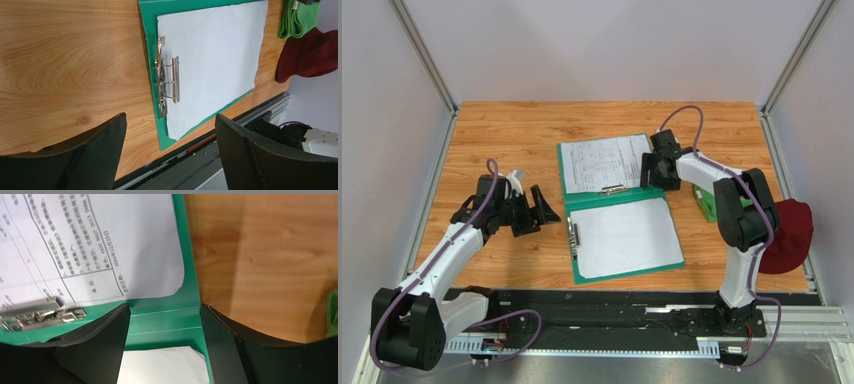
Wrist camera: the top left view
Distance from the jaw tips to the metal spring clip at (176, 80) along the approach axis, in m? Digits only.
0.104

